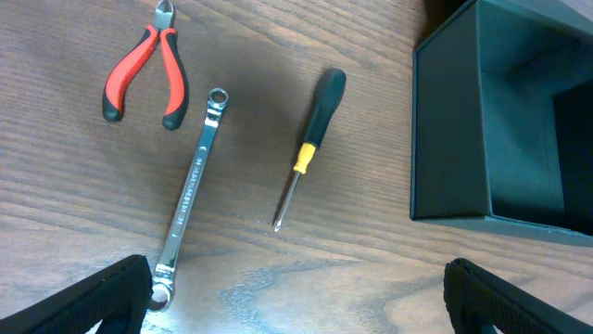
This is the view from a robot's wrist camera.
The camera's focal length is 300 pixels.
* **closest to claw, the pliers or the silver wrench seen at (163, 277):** silver wrench
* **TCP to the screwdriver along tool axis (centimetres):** 19.1
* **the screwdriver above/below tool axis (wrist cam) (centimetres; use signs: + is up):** 1.9
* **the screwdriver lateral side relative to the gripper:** right
